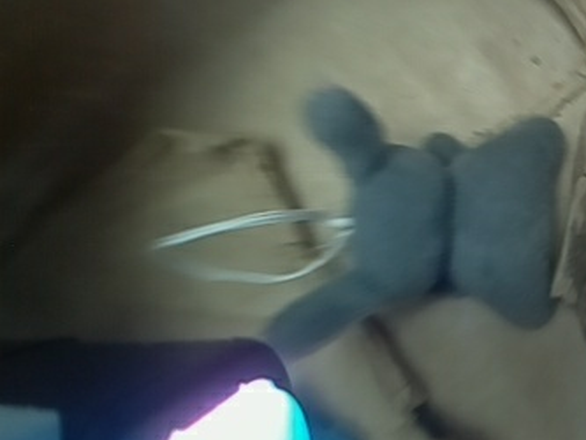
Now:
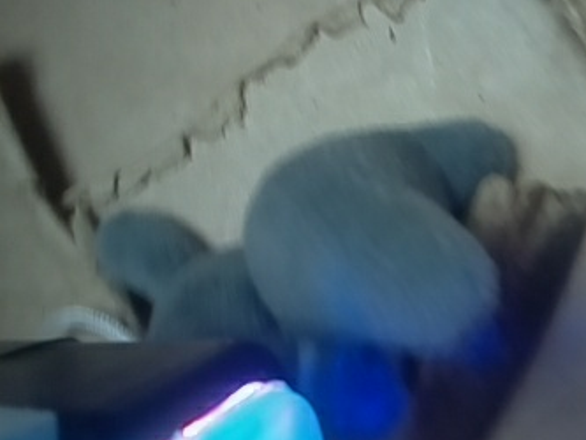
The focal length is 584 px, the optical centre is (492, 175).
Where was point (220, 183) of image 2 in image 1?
hidden
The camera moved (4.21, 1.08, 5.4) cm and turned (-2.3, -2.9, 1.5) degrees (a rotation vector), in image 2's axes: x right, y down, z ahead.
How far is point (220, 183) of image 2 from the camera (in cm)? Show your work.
In image 1: hidden, so can't triangulate
Estimated depth ≈ 11.4 cm
